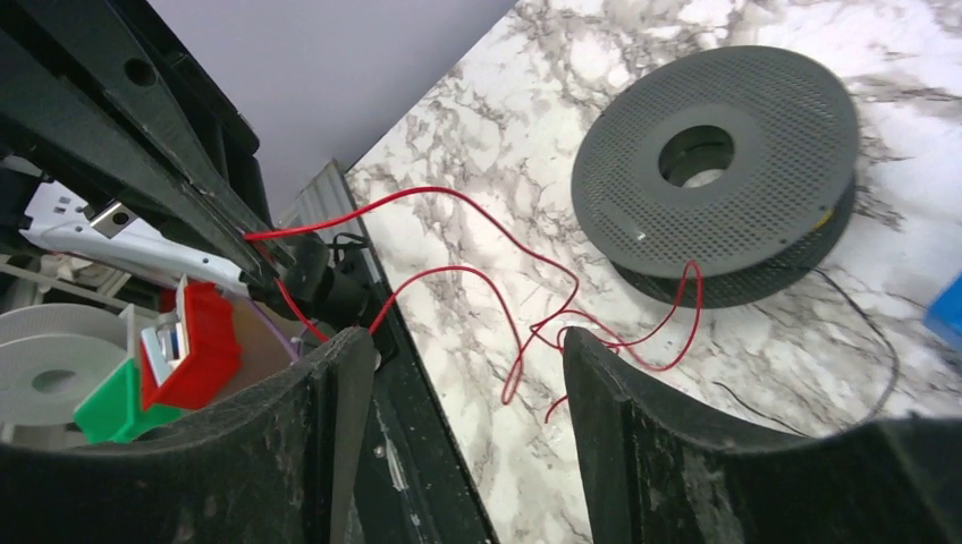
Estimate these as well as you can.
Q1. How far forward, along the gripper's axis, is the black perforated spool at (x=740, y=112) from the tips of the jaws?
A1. ~24.1 cm

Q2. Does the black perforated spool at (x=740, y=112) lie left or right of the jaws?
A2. right

